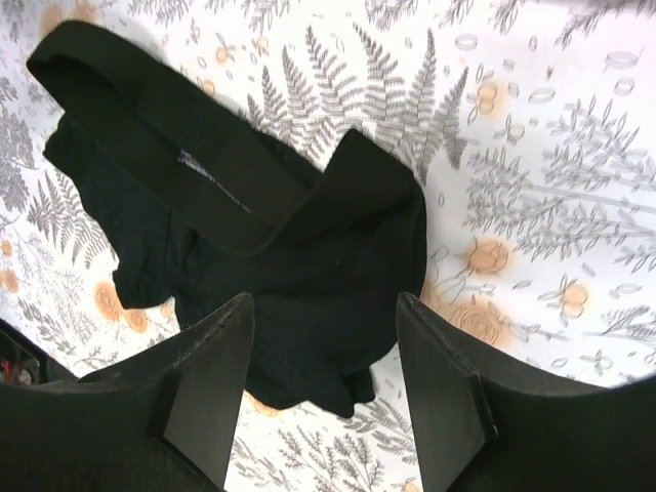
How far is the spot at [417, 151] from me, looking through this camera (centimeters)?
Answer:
About 21.9 cm.
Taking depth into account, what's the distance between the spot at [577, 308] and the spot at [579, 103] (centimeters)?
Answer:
About 9.8 cm.
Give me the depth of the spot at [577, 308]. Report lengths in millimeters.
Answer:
About 198 mm.
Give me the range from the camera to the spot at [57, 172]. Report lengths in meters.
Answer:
About 0.374 m.
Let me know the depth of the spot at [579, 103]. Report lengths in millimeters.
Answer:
About 181 mm.
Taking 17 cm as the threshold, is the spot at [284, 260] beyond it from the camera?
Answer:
Yes.
